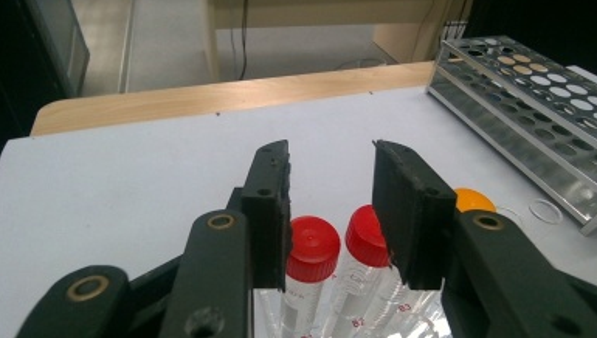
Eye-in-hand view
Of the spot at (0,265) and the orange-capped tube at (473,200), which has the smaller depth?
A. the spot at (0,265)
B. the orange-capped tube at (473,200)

B. the orange-capped tube at (473,200)

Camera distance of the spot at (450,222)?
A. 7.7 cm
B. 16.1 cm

A. 7.7 cm

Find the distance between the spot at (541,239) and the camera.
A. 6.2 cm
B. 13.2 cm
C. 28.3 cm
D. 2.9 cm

C. 28.3 cm

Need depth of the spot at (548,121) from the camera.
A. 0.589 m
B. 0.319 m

B. 0.319 m

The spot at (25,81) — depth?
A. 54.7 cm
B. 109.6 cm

B. 109.6 cm

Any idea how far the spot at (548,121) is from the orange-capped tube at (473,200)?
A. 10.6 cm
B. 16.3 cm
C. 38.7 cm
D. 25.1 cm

D. 25.1 cm

